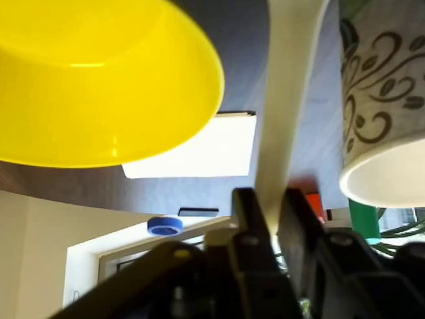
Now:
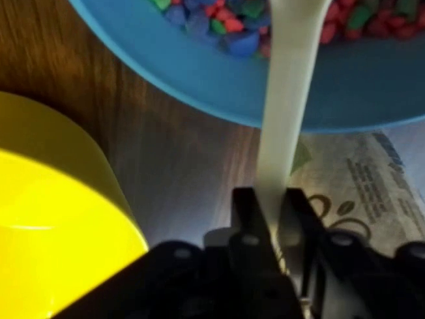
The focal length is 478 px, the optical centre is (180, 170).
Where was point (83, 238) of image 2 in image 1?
[133, 77]
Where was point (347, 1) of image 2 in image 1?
out of view
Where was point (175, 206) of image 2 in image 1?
[227, 44]
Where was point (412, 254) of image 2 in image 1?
on the gripper
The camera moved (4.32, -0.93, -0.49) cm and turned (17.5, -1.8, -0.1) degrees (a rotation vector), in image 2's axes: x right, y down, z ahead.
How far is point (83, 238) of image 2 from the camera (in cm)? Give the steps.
Match in image 1: (133, 77)
Lens distortion: small
Without the rotation = (133, 77) rotated by (-17.5, 1.8, 0.1) degrees = (149, 224)
Shift in x = 149 - 83 = 66 px
Pixels from centre = 149 - 180 = -31 px
Depth = (focal length * move right - pixels from centre * move ahead) / shift = (478 * 4.32 - (-31) * (-0.49)) / 66 = (2064.96 - 15.19) / 66 = 2049.77 / 66 = 31.1 cm
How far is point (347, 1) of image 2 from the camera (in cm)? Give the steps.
Match in image 1: out of view, so can't triangulate
Depth: about 16.3 cm
